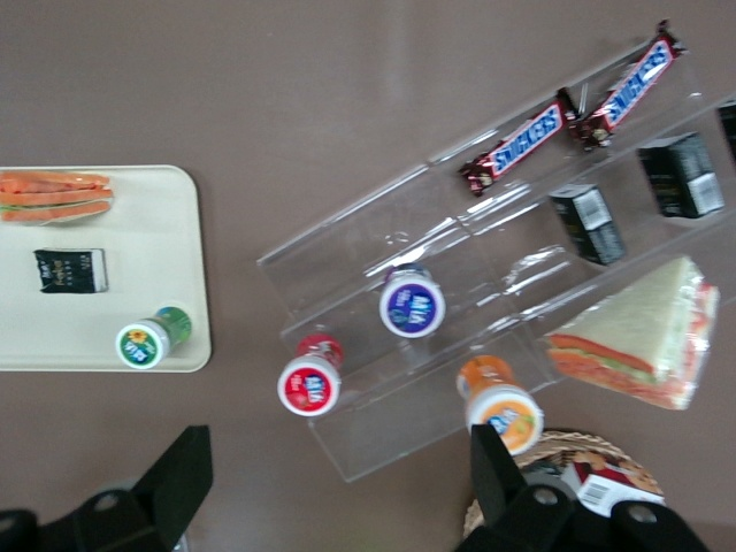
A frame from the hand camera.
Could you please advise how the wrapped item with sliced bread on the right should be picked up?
Grip it gently by its sides so that the soft bread and filling aren't squashed.
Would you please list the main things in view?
Sandwiches, wrapped bars, small tubs, dark packets, trays, a basket and gripper parts
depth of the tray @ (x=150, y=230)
21.8 in.
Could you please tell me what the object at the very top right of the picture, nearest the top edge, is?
It is a bar in a dark brown wrapper with a blue, white and red label.
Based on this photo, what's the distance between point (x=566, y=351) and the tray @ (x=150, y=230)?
19.5 in.
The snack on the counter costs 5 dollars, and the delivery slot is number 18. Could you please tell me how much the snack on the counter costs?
5 dollars
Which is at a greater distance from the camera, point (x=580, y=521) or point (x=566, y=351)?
Point (x=566, y=351).
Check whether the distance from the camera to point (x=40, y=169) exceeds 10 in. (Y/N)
Y.
